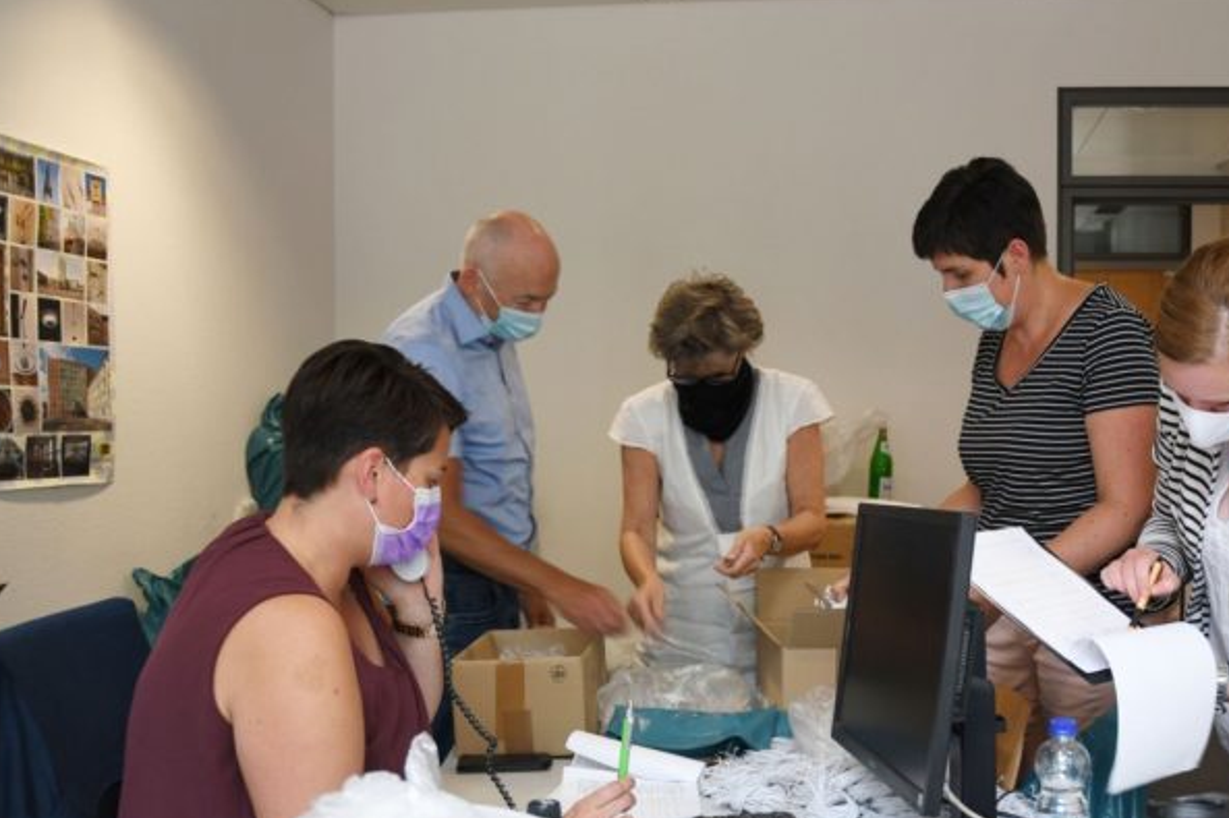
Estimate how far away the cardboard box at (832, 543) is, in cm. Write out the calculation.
Opposite edges: (843, 514), (833, 581)
Real span ≈ 20.3 cm
Span in pixels = √((843 - 833)² + (581 - 514)²) = 68 px
Focal length ≈ 1460 px
Distance = focal length · real span / span in pixels = 1460 · 20.3 / 68 = 435.9 cm
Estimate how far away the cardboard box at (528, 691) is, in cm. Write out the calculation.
Opposite edges: (452, 670), (606, 670)
Real span ≈ 25.0 cm
Span in pixels = 606 - 452 = 154 px
Distance = focal length · real span / span in pixels = 1460 · 25.0 / 154 = 237.0 cm
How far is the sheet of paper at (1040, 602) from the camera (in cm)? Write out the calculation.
Opposite edges: (977, 532), (1115, 633)
Real span ≈ 20.5 cm
Span in pixels = √((1115 - 977)² + (633 - 532)²) = 171 px
Distance = focal length · real span / span in pixels = 1460 · 20.5 / 171 = 175.0 cm
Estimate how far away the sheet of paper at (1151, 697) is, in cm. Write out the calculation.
Opposite edges: (1158, 625), (1158, 782)
Real span ≈ 17.4 cm
Span in pixels = 782 - 625 = 157 px
Distance = focal length · real span / span in pixels = 1460 · 17.4 / 157 = 161.8 cm
